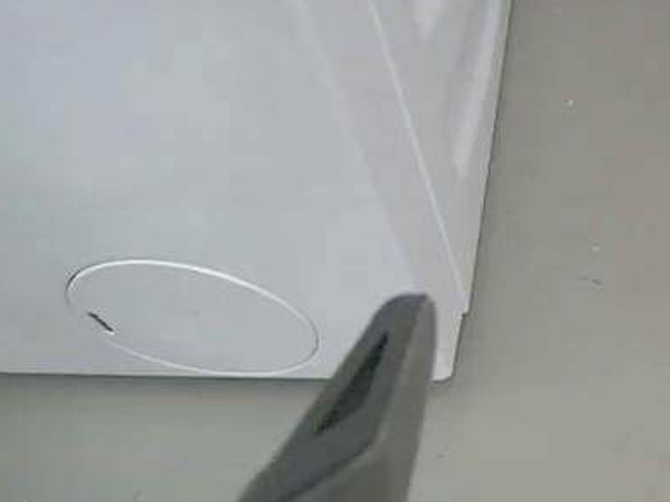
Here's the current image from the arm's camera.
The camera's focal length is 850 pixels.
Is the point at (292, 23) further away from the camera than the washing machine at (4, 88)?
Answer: no
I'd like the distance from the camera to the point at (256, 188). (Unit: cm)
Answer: The point at (256, 188) sits about 33.9 centimeters away.
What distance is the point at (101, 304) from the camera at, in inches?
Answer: 17.4 inches or so.
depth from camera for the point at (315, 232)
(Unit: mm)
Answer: 357 millimeters or so.
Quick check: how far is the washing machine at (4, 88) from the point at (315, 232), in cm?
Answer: My estimate is 11.4 centimeters.
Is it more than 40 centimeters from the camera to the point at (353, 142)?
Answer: no
